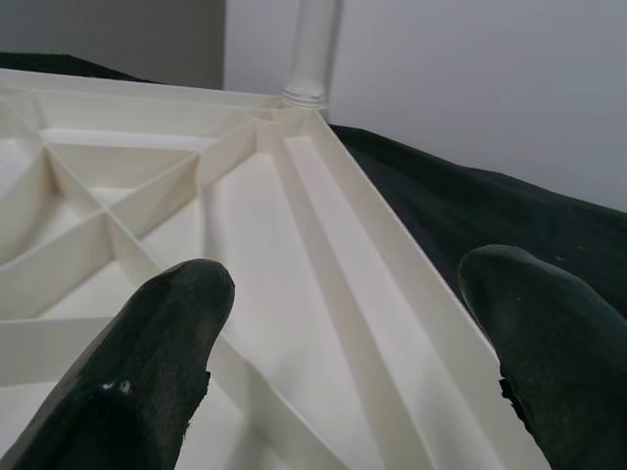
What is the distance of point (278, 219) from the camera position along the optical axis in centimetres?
26.2

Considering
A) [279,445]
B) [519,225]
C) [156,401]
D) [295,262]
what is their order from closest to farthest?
[156,401] < [279,445] < [295,262] < [519,225]

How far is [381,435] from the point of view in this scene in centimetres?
14.1

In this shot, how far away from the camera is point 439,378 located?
0.165m

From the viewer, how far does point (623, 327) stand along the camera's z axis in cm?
6.2

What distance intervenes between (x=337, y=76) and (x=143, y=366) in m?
0.461

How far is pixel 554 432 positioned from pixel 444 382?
0.334 feet

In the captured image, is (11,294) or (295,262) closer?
(11,294)

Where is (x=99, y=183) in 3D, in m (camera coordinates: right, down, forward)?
(-0.139, -0.031, 0.255)

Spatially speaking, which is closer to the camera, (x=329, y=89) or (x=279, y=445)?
(x=279, y=445)

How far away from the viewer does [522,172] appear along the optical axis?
0.447 m

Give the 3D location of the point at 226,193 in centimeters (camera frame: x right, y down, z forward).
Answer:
(-6.1, -2.6, 27.7)

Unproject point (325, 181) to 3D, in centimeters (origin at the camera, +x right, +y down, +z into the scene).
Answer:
(1.0, -4.0, 32.3)

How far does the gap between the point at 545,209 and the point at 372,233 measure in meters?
0.225

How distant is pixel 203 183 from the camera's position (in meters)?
0.276

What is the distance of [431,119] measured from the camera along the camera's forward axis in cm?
45.7

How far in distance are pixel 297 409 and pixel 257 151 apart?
271 mm

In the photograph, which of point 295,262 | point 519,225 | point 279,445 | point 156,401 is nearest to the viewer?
point 156,401

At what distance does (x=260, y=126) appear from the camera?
40.3 cm

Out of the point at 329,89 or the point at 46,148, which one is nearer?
the point at 46,148

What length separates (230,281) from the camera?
0.326ft

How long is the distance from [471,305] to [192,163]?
0.723ft

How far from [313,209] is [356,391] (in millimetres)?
129
